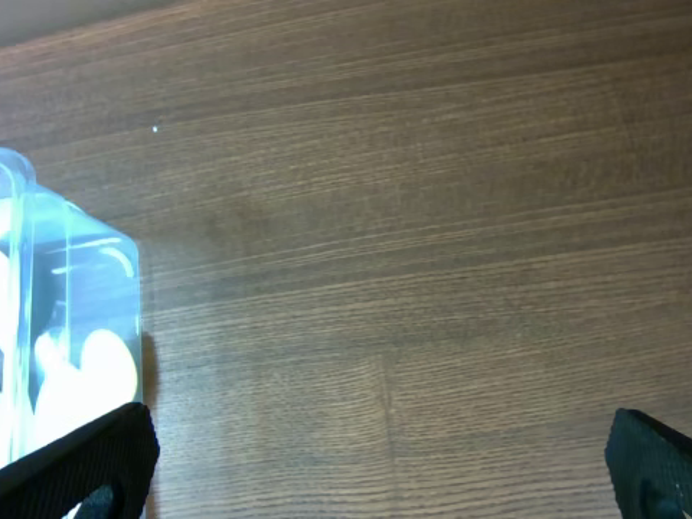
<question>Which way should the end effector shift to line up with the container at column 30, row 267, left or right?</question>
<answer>Left</answer>
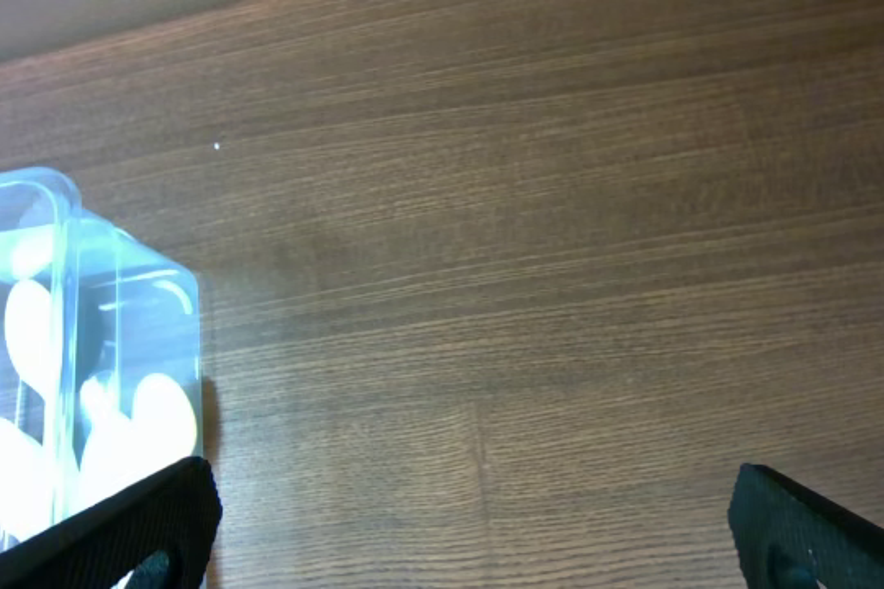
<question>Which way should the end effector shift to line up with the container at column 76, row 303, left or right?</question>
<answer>Left</answer>
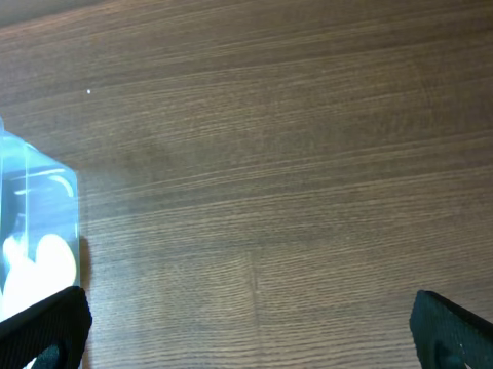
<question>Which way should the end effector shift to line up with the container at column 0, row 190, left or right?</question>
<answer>Left</answer>
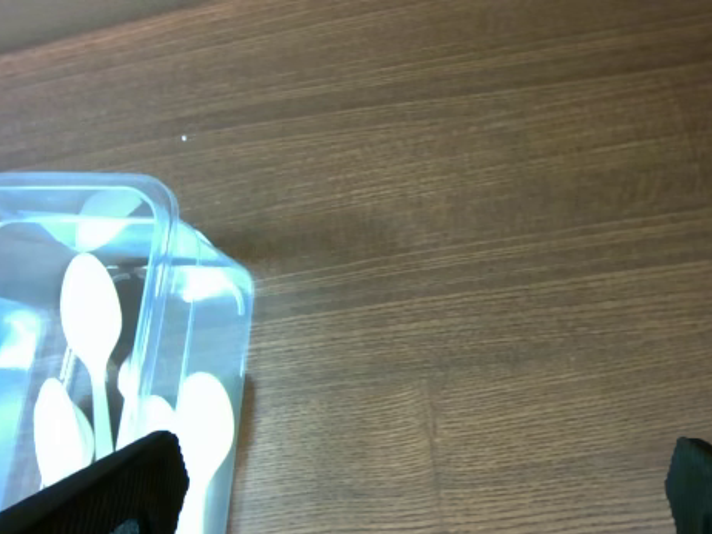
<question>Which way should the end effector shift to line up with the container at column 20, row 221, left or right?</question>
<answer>Left</answer>
